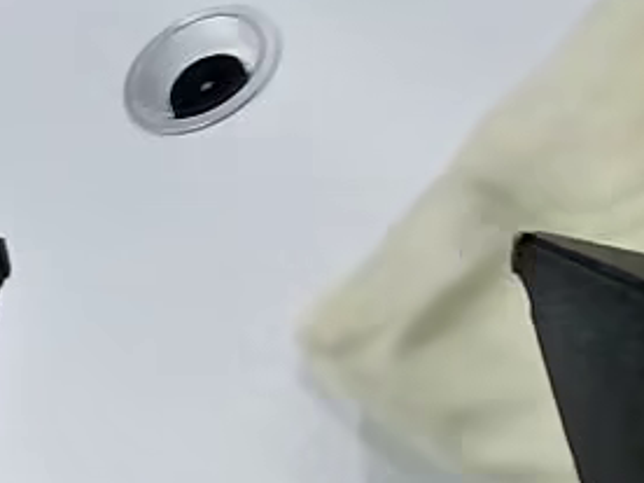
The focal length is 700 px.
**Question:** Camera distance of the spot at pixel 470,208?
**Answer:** 20.6 cm

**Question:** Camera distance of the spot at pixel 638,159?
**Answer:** 19.9 cm

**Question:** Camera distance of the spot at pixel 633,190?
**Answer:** 19.5 cm

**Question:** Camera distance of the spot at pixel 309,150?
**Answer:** 23.8 cm

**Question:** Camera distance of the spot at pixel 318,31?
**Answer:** 26.7 cm

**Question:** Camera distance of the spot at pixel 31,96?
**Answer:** 29.8 cm

